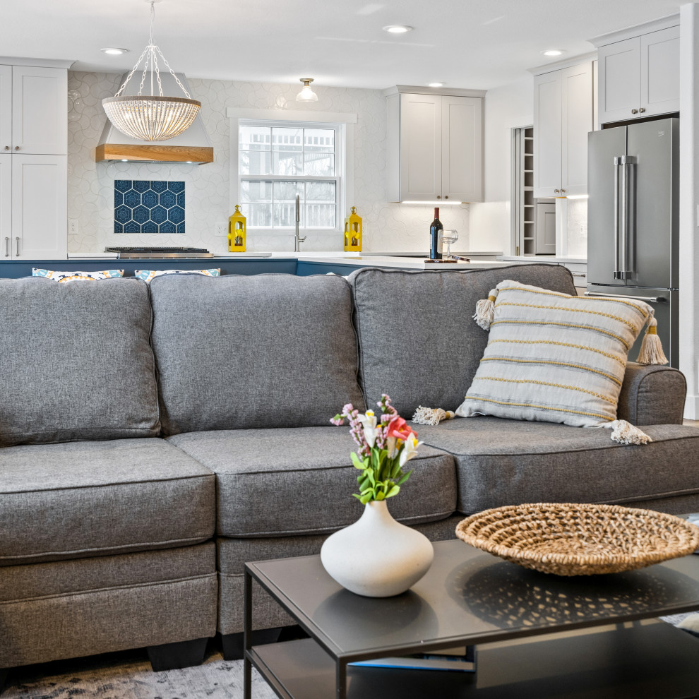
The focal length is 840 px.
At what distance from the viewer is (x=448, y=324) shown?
280cm

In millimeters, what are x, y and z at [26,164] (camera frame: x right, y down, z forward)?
(-2568, -1468, 6656)

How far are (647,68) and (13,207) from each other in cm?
482

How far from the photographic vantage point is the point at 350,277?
9.35 feet

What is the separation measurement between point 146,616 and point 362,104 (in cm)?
682

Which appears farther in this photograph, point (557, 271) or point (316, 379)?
point (557, 271)

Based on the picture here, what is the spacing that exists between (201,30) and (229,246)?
2310 millimetres

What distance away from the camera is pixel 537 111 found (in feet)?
23.1

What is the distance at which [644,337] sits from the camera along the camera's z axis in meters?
2.79

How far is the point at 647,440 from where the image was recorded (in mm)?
2334

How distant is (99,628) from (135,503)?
0.30 metres

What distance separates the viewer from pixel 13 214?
21.8ft

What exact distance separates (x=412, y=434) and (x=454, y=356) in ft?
4.82

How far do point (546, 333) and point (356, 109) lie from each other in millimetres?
5841

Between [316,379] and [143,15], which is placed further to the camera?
[143,15]

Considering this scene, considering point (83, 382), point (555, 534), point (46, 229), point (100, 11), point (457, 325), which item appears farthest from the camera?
point (46, 229)

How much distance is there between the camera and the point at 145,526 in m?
1.87

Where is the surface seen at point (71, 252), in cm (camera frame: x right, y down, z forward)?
(-235, -82, 709)

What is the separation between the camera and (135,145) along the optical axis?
689 centimetres

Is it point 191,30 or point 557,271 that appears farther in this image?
point 191,30

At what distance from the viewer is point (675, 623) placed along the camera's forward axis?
208cm

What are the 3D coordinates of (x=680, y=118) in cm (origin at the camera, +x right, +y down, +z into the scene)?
(204, -142, 514)

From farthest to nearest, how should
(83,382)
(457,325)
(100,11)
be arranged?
(100,11)
(457,325)
(83,382)
